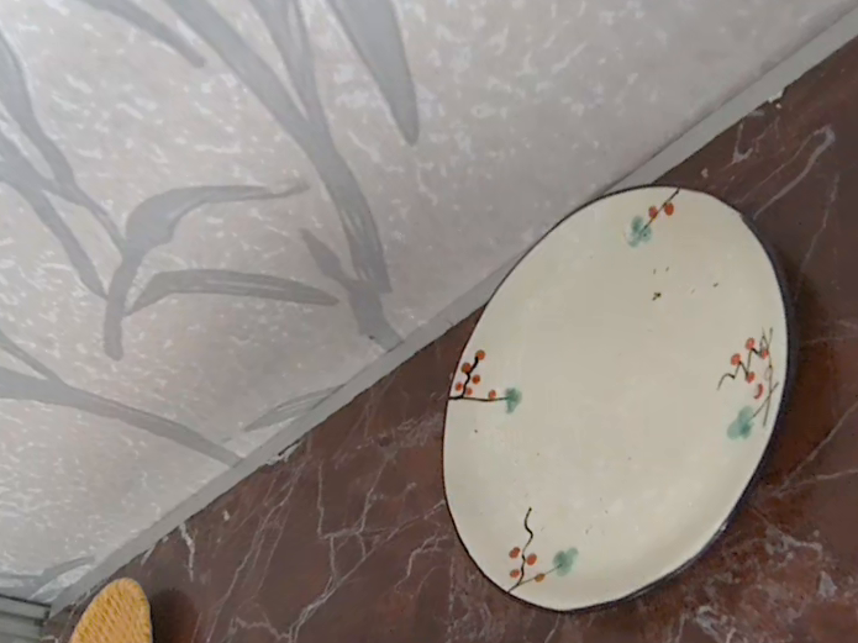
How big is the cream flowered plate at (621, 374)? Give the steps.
True span ~ 19.6 cm
Edges: (517, 595), (715, 198)
Apparent span = sqrt((715 - 517)**2 + (595 - 198)**2) = 444 px
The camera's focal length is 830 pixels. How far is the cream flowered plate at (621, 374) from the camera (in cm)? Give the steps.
Depth = focal length * true span / apparent span = 830 * 19.6 / 444 = 36.6 cm
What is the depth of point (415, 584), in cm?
47.5
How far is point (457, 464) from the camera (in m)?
0.45
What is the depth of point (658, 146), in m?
0.48
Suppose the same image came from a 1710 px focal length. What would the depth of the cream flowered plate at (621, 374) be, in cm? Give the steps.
Depth = focal length * true span / apparent span = 1710 * 19.6 / 444 = 75.5 cm
